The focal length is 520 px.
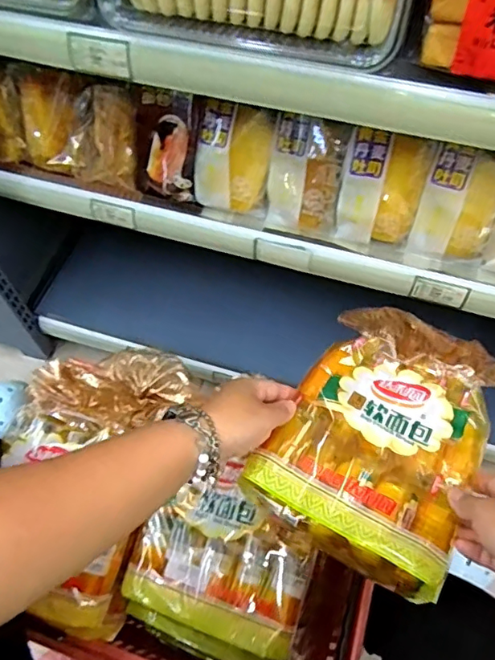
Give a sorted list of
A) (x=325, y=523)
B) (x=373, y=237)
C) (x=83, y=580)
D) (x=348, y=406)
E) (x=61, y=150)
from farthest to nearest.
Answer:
(x=61, y=150)
(x=373, y=237)
(x=83, y=580)
(x=348, y=406)
(x=325, y=523)

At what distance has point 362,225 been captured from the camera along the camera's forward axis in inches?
23.59

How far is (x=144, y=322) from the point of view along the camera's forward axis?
1121mm

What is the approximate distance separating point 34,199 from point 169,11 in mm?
384

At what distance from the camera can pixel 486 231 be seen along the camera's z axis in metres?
0.574

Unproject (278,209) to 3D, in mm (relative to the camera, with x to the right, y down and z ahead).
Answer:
(37, -144, 631)

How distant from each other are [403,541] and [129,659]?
0.355 meters

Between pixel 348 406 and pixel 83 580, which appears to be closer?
pixel 348 406

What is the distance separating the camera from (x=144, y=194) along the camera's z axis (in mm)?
689

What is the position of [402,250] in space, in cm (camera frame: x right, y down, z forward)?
(18.3, -9.4, 61.8)

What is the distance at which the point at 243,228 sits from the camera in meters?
0.655

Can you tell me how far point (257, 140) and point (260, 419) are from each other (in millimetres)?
327

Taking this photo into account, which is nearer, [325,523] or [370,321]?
[325,523]

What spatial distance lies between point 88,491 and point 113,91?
0.469 metres

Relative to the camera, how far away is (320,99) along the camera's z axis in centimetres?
53.6

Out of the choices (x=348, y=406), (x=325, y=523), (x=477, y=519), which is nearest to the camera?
(x=477, y=519)

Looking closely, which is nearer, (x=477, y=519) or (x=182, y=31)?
(x=477, y=519)

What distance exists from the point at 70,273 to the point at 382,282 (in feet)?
2.119

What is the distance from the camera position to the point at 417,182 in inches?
22.15

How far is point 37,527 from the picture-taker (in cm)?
32.3

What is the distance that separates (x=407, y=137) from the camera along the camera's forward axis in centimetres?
55.0

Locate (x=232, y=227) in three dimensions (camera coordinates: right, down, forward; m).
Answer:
(-0.019, -0.129, 0.661)

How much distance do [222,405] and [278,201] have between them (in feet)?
0.961
